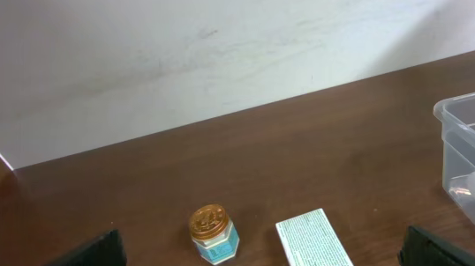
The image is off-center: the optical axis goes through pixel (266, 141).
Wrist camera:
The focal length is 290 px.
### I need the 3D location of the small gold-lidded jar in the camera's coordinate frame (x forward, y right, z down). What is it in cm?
(27.6, -5.1, 8.5)

